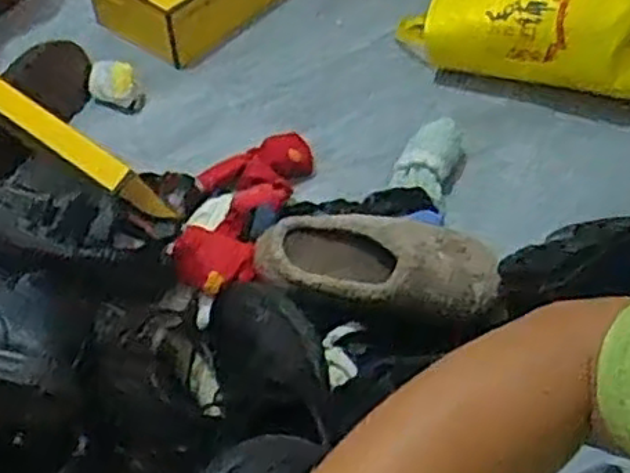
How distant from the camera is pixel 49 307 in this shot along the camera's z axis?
0.803 meters

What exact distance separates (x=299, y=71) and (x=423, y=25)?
0.201 meters

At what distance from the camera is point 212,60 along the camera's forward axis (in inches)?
50.41

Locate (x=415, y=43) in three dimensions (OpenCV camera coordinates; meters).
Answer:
(0.150, -0.289, 1.235)

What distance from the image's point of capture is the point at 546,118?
3.876 feet

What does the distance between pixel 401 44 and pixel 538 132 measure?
24.7 centimetres

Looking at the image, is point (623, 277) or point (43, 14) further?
point (43, 14)

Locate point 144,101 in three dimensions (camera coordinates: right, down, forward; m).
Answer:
(-0.242, -0.193, 1.209)

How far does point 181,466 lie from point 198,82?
0.620 metres

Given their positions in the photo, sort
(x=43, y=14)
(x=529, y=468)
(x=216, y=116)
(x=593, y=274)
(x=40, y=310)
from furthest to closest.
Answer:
(x=43, y=14), (x=216, y=116), (x=593, y=274), (x=40, y=310), (x=529, y=468)

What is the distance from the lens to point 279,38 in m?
1.303

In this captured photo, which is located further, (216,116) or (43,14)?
(43,14)

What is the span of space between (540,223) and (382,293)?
0.317 metres

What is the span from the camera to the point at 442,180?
1.074m

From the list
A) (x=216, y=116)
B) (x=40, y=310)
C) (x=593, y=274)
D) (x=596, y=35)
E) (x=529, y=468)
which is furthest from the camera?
(x=216, y=116)

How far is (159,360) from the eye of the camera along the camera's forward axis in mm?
811

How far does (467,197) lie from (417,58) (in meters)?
0.278

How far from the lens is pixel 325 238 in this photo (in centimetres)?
92.4

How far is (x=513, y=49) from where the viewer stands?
3.697 ft

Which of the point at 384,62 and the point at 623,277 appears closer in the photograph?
the point at 623,277

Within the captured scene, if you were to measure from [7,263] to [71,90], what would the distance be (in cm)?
40.4

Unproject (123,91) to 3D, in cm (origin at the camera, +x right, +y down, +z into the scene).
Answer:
(-27.1, -20.6, 120.5)

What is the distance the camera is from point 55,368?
0.758 m
